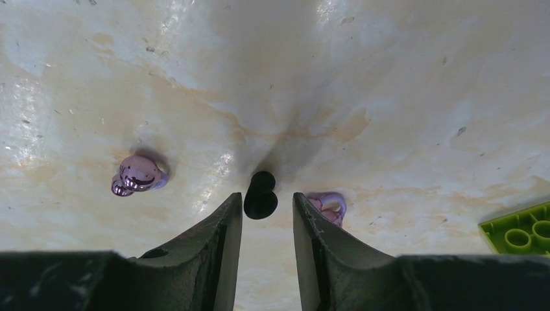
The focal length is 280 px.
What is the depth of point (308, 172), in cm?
15.4
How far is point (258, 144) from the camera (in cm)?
13.9
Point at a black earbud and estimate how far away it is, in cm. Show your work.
Location: (260, 199)
Opposite edges: (261, 172), (261, 218)
Size in the image = 218 - 172 = 46 px
Actual size ≈ 2.5 cm
Distance = focal length · actual size / size in the image = 280 · 2.5 / 46 = 15.2 cm
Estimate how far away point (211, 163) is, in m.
0.147
